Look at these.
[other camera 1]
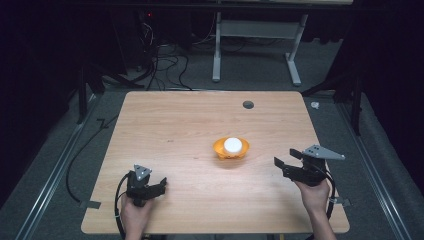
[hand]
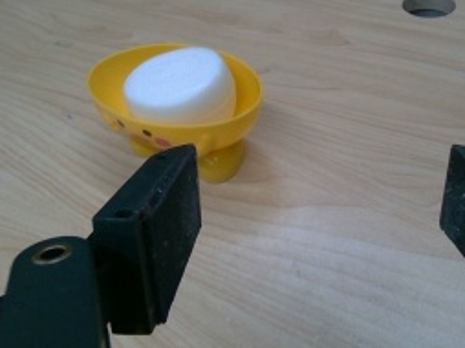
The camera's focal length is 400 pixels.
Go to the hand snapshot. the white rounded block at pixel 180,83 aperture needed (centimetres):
6.5
